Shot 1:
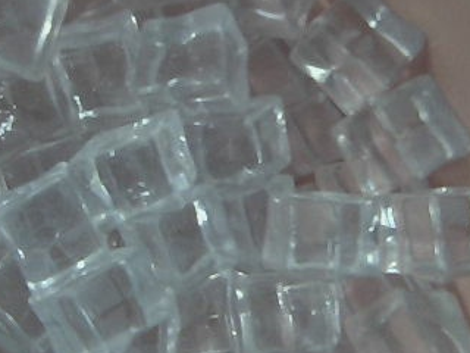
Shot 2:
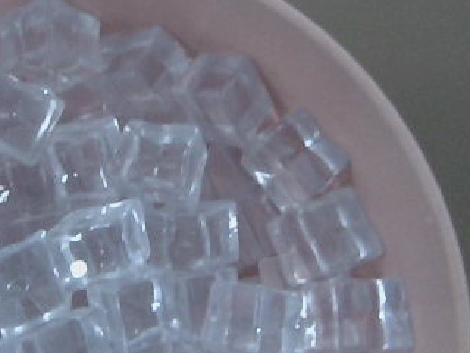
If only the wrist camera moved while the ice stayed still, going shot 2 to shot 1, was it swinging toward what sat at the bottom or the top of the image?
The bottom
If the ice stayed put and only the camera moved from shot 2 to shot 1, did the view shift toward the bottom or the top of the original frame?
The bottom
